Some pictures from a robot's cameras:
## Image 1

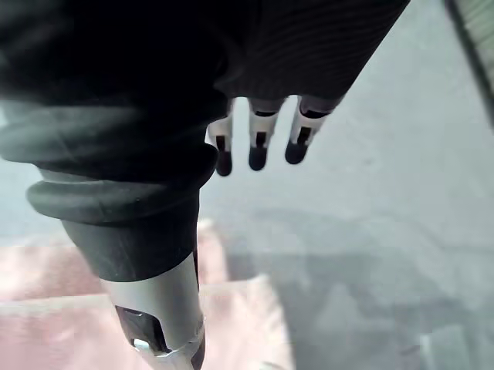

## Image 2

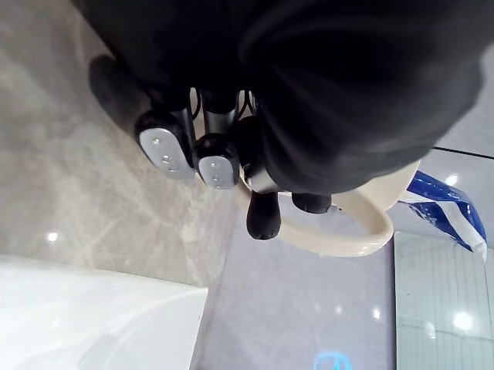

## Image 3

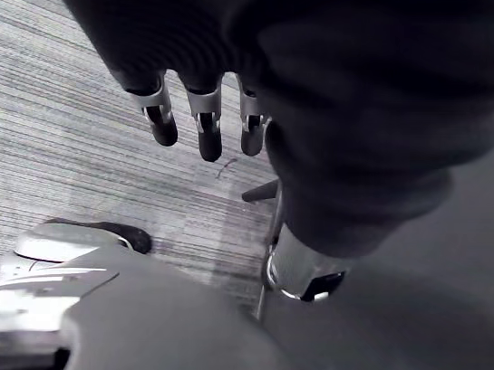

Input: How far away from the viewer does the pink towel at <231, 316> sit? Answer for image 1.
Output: about 0.212m
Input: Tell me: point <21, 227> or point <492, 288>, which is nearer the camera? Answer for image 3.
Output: point <492, 288>
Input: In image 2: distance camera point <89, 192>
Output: about 0.101m
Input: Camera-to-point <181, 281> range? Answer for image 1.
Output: about 0.077m
